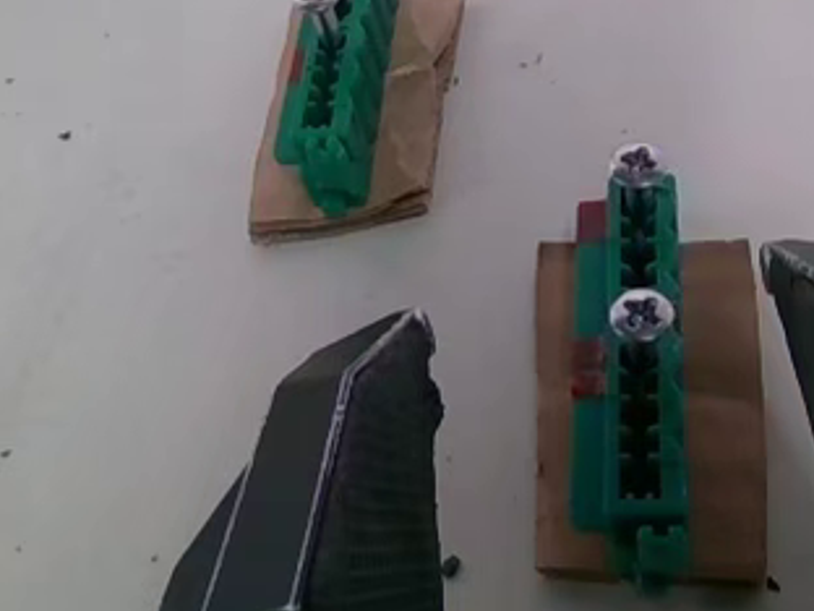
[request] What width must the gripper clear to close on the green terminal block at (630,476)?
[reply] I'd put it at 1.1 centimeters.
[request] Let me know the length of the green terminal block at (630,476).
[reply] close to 4.5 centimeters
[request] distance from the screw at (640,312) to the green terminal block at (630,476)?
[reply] Approximately 1.6 centimeters.
